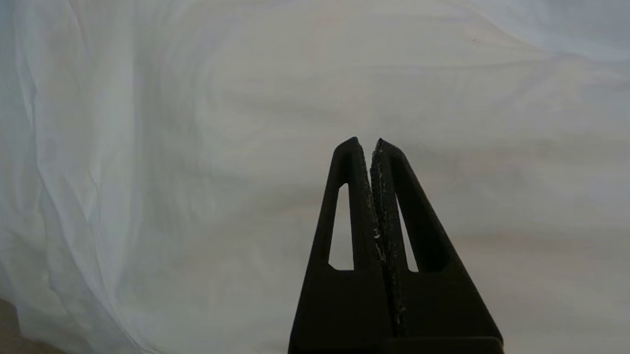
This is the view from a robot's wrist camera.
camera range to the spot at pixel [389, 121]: 27.6 centimeters.
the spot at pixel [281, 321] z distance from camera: 26.7 centimeters.
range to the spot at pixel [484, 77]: 28.5 centimeters.
